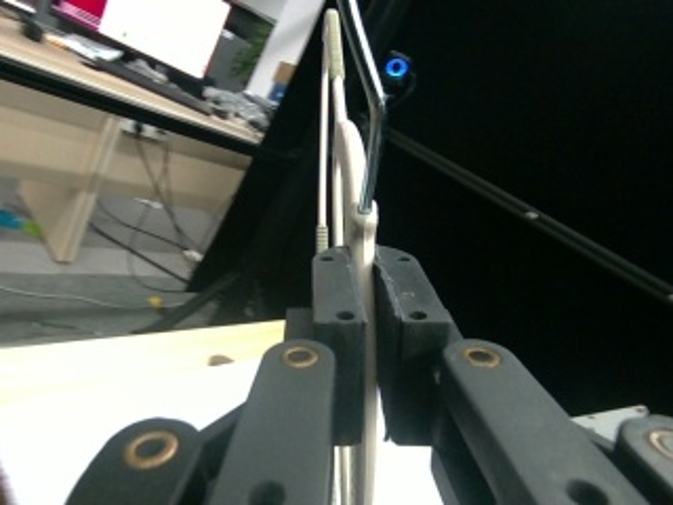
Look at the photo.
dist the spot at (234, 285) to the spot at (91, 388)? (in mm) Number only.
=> 1206
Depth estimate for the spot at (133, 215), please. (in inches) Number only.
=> 91.5
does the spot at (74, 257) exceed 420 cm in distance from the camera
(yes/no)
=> no
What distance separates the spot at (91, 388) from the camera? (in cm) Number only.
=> 48.9
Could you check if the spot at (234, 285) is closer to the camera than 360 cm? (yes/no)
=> yes
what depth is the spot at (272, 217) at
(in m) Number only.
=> 1.626
